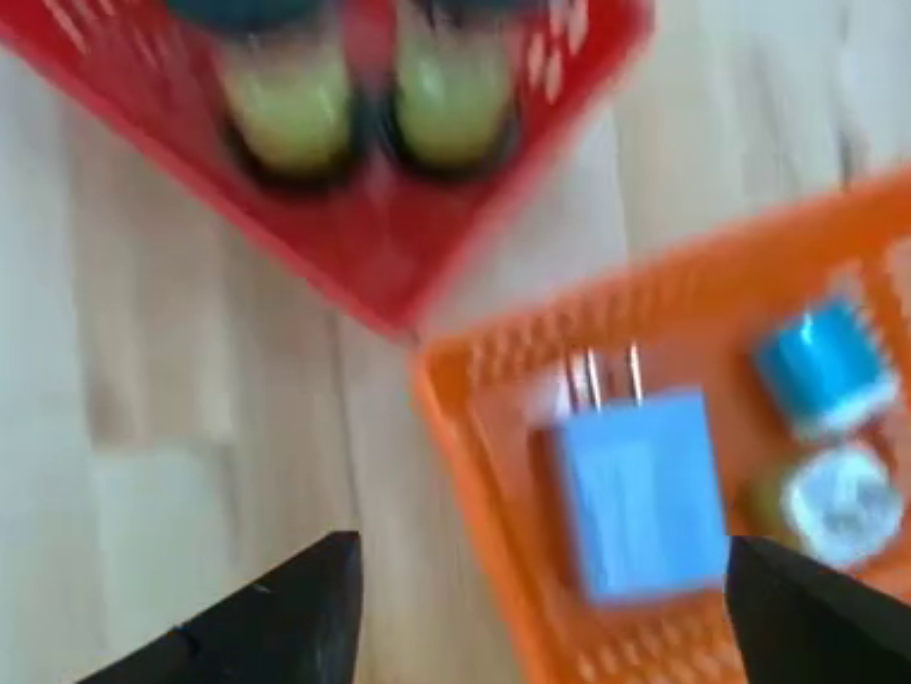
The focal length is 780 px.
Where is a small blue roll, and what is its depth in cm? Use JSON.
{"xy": [814, 359], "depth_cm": 22.6}
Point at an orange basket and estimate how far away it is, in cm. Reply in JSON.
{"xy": [905, 266], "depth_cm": 22.0}
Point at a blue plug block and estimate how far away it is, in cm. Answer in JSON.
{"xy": [639, 501], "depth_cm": 22.2}
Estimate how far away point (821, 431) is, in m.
0.234
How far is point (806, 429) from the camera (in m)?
0.235
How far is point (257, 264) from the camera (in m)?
0.243
